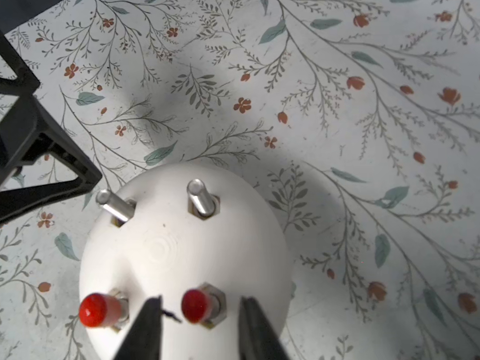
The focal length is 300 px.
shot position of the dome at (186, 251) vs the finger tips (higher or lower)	higher
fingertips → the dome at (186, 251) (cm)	4
